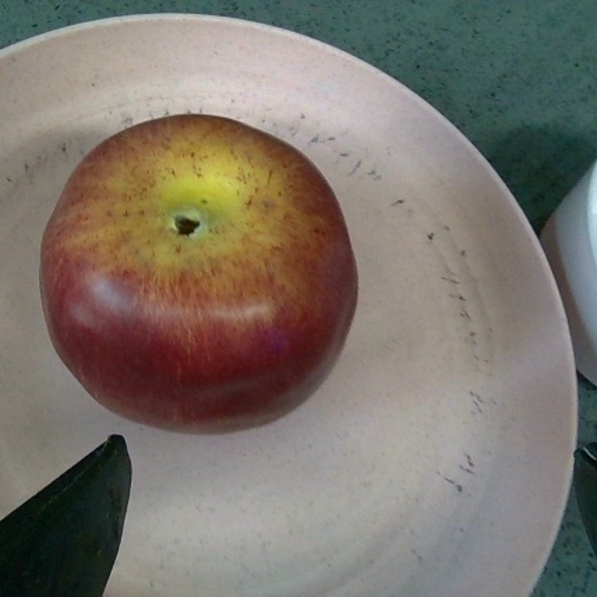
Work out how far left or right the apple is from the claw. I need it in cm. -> It comes to 2.9 cm left.
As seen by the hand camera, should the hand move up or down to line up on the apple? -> Up from the camera's view.
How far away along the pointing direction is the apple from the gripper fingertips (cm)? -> Roughly 2.7 cm ahead of the tips.
